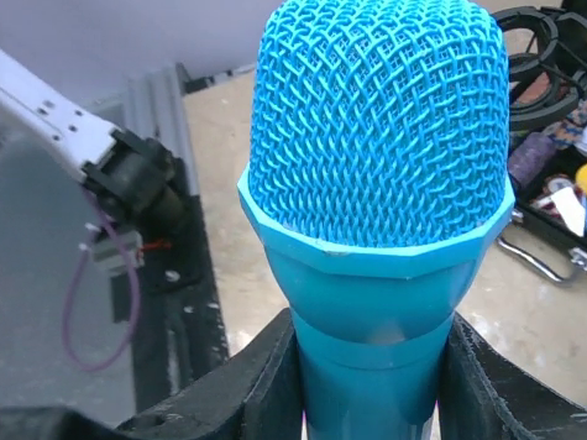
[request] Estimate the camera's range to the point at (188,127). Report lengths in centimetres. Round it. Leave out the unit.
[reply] 82
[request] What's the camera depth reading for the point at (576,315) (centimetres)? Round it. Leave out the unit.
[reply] 51
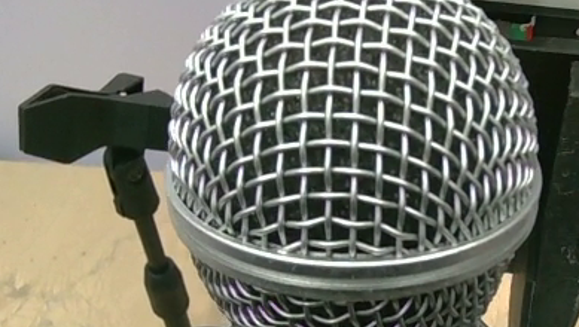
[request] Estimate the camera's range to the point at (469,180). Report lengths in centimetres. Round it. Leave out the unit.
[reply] 7
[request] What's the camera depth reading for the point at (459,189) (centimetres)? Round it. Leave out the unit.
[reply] 7
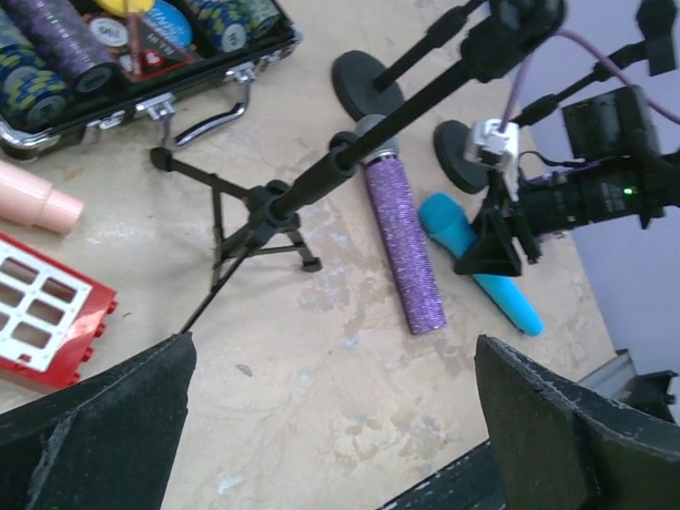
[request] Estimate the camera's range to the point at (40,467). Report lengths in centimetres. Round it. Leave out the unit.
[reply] 8
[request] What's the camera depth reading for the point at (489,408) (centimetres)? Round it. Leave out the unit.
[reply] 13
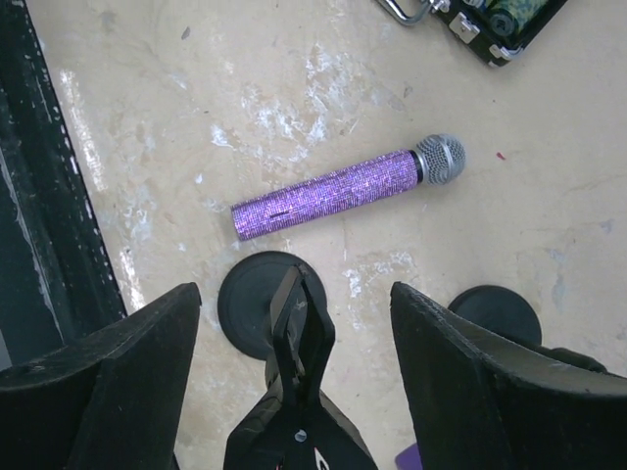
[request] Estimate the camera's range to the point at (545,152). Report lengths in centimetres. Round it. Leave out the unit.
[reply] 48
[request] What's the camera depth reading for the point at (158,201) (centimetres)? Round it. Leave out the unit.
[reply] 42
